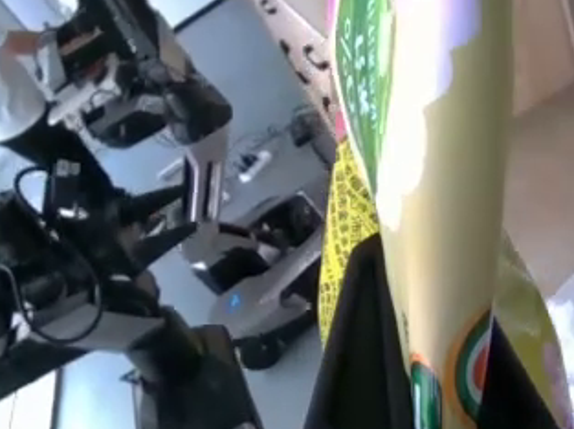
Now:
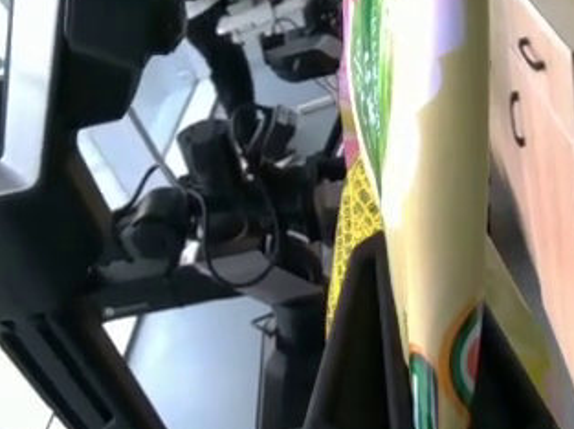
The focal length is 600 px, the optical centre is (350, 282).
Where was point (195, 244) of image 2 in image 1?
[21, 317]
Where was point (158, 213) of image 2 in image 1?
out of view
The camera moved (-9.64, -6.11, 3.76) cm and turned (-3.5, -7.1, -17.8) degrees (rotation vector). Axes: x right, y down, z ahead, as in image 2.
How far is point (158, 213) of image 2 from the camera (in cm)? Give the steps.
In image 1: out of view, so can't triangulate
Estimated depth ≈ 64.7 cm
